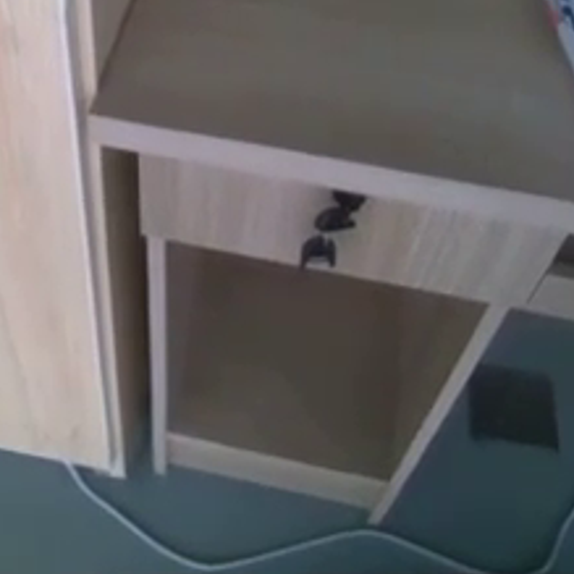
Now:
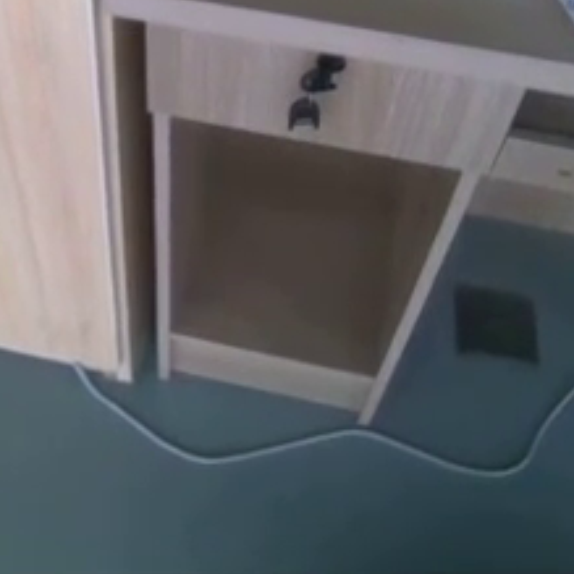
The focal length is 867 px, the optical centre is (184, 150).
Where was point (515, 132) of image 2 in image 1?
[554, 270]
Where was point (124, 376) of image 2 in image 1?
[117, 472]
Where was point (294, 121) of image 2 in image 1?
[308, 258]
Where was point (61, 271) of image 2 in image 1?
[48, 380]
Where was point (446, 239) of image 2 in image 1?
[472, 363]
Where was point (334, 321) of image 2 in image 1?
[342, 416]
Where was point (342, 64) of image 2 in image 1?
[360, 201]
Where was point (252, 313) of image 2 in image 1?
[255, 408]
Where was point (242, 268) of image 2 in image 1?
[243, 357]
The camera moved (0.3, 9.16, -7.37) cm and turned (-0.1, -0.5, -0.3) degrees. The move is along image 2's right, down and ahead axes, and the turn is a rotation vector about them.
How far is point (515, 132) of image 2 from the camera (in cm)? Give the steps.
Same point in image 1: (554, 270)
Lens distortion: small
With the camera's turn undone = (554, 270) rotated by (0.1, 0.5, 0.3) degrees = (562, 271)
Disparity in y = 271 - 132 = 139 px
Pixels from centre = 271 - 150 = 121 px
Depth = (focal length * move down - pixels from centre * move ahead) / disparity = (867 * 9.16 - 121 * (-7.37)) / 139 = (7941.72 - (-891.77)) / 139 = 8833.49 / 139 = 63.6 cm
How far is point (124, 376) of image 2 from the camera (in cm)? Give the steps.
Same point in image 1: (117, 472)
Lens distortion: small
With the camera's turn undone = (117, 472) rotated by (0.1, 0.5, 0.3) degrees = (123, 470)
Disparity in y = 470 - 376 = 94 px
Pixels from centre = 470 - 150 = 320 px
Depth = (focal length * move down - pixels from centre * move ahead) / disparity = (867 * 9.16 - 320 * (-7.37)) / 94 = (7941.72 - (-2358.4)) / 94 = 10300.12 / 94 = 109.6 cm
